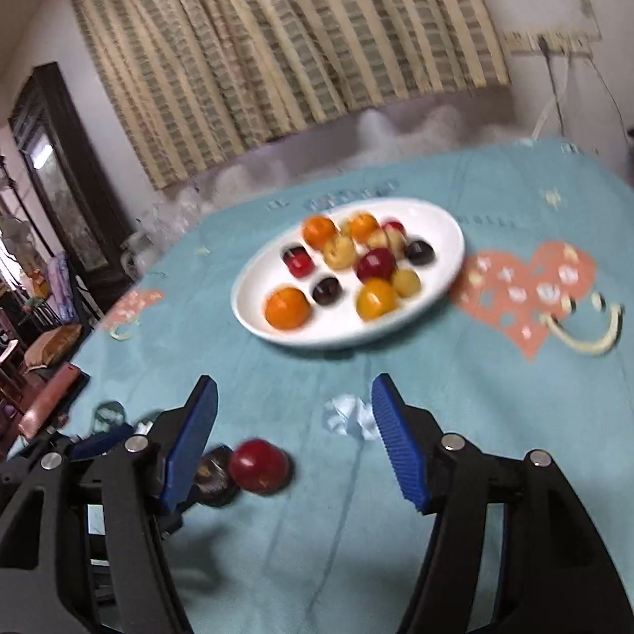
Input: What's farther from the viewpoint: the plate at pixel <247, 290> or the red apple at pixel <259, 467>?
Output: plate
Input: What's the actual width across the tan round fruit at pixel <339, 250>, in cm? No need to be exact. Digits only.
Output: 4
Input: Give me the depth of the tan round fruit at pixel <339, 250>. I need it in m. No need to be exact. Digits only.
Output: 0.34
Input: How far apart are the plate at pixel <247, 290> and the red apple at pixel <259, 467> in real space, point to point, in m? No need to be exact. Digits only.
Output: 0.23
